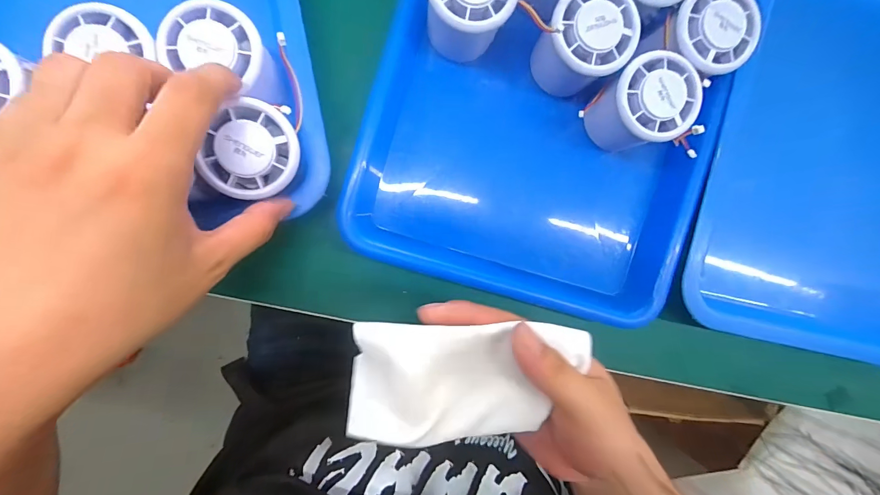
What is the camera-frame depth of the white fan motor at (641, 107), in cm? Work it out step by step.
Opposite edges: (598, 147), (686, 59)
True span across the view ≈ 8.7 cm
Span in the image = √((686 − 598)² + (147 − 59)²) = 124 px
Focal length ≈ 380 px
Distance = focal length × true span / span in the image = 380 × 8.7 / 124 = 26.7 cm
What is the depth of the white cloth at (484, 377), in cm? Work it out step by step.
Opposite edges: (352, 367), (591, 364)
True span across the view ≈ 13.6 cm
Span in the image = √((591 − 352)² + (367 − 364)²) = 239 px
Distance = focal length × true span / span in the image = 380 × 13.6 / 239 = 21.6 cm
